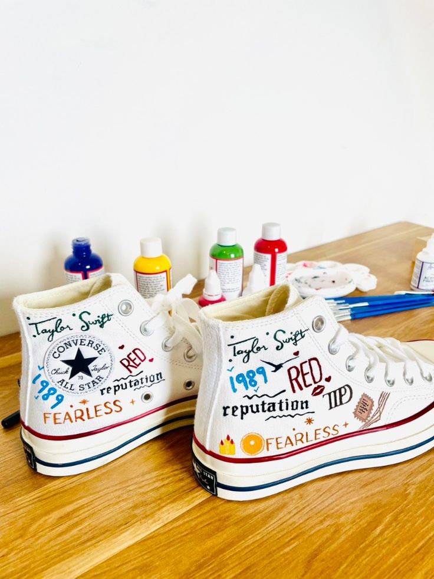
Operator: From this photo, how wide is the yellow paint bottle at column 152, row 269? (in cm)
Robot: around 3.6cm
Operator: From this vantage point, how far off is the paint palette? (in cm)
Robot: around 80.5cm
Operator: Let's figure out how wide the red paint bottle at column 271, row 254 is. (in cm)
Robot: around 3.6cm
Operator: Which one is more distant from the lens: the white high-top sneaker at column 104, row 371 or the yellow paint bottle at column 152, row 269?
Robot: the yellow paint bottle
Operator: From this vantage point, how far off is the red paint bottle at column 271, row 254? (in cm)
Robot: around 74.5cm
